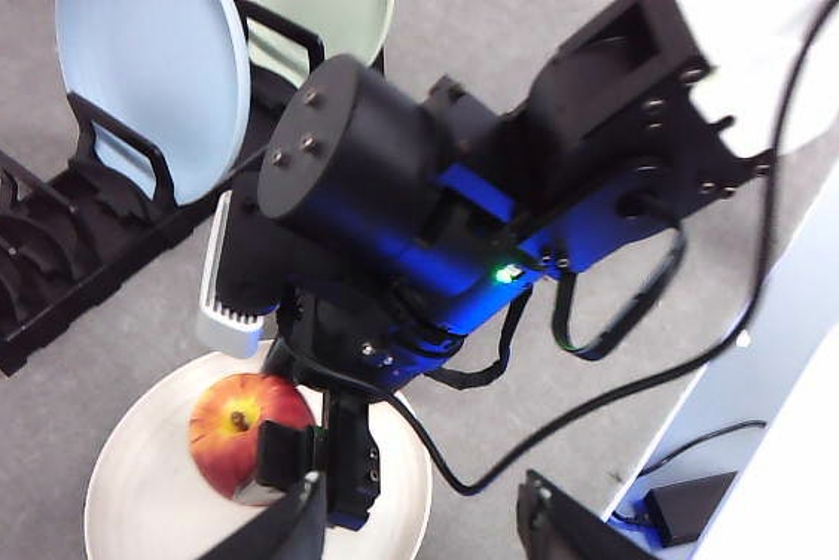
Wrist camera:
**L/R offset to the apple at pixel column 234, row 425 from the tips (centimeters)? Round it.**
Estimate: 10 cm to the left.

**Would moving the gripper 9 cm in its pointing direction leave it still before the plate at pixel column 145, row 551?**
Yes.

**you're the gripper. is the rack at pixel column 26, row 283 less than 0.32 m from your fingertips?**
No.

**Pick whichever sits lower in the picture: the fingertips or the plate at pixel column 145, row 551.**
The plate at pixel column 145, row 551 is lower in the picture.

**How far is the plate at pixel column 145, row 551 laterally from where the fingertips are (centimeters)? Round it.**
Best guess: 16 cm to the left.

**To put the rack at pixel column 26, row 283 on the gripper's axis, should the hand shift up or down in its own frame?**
It's down in the gripper's frame.

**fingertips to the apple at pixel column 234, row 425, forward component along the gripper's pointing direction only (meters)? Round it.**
0.21 m along the approach axis.

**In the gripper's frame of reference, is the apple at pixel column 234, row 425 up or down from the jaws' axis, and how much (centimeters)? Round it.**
It's 9 cm down in the gripper's frame.

